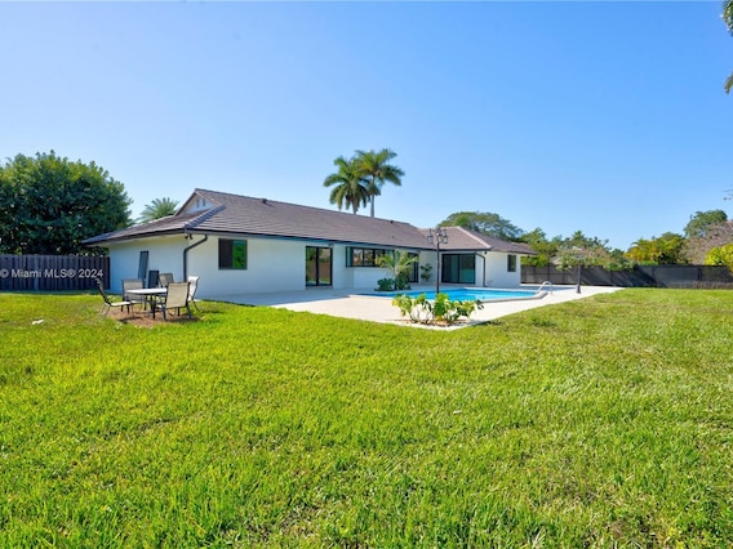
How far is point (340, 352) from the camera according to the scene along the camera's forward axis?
6002 mm

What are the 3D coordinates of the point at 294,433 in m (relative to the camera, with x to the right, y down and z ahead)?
(-0.62, 1.36, 3.18)

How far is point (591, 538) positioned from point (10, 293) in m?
21.5

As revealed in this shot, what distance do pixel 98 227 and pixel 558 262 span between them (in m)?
37.6

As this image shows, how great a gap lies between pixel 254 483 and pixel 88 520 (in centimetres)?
93

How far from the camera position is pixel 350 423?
341cm

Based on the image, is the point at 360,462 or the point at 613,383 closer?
the point at 360,462

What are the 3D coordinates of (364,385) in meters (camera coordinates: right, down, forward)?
(-0.03, 1.33, 4.46)

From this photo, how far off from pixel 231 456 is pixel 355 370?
7.94 ft

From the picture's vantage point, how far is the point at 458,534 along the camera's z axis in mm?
2118

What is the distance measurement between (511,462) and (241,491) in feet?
6.40

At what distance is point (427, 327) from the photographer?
8.59 m

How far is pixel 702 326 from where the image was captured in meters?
9.35

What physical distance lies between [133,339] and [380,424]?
5408 millimetres

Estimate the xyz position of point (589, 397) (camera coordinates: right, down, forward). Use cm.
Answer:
(244, 136, 424)

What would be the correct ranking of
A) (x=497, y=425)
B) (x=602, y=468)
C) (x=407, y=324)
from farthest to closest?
(x=407, y=324) > (x=497, y=425) > (x=602, y=468)

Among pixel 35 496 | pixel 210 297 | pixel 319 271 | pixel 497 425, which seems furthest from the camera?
pixel 319 271

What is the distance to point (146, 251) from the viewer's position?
1784 centimetres

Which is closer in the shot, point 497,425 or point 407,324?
point 497,425

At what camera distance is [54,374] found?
4570mm

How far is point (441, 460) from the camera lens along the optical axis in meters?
2.85

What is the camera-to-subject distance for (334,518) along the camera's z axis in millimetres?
2185
